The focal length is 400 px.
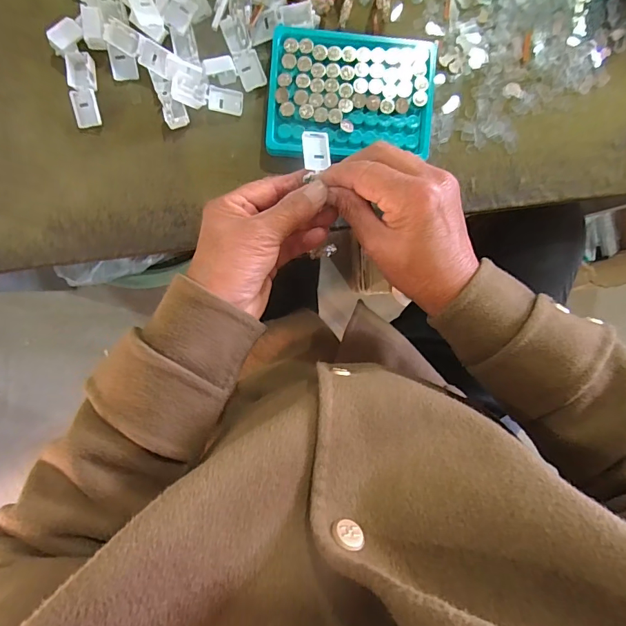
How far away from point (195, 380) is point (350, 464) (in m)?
0.109

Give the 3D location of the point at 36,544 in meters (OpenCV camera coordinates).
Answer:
(-0.157, 0.132, 0.227)

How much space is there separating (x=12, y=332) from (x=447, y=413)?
1120 millimetres

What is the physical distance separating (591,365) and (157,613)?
267 millimetres

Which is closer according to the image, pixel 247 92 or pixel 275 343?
pixel 247 92

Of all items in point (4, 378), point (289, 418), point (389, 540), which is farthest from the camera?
point (4, 378)

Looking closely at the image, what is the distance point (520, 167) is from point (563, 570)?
0.302 meters

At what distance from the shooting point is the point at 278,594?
17.4 cm

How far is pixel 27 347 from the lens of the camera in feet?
3.341

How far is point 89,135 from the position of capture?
1.058 feet

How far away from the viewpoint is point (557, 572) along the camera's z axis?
0.519 feet

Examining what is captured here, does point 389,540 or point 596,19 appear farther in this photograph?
point 596,19

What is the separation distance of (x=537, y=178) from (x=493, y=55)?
0.108 m

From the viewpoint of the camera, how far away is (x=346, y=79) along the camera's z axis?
1.024 ft

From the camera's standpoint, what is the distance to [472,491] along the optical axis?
0.189 m

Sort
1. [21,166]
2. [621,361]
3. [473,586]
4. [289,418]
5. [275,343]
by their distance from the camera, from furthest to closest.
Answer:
[275,343], [21,166], [621,361], [289,418], [473,586]

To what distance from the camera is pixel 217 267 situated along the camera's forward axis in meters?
0.252

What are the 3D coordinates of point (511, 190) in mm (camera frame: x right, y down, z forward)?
(170, -105, 343)

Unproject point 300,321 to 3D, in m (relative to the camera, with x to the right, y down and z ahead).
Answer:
(-0.014, 0.010, 0.445)

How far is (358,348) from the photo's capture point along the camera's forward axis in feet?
1.226

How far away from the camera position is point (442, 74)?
331 millimetres

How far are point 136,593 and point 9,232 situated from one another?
0.975 feet
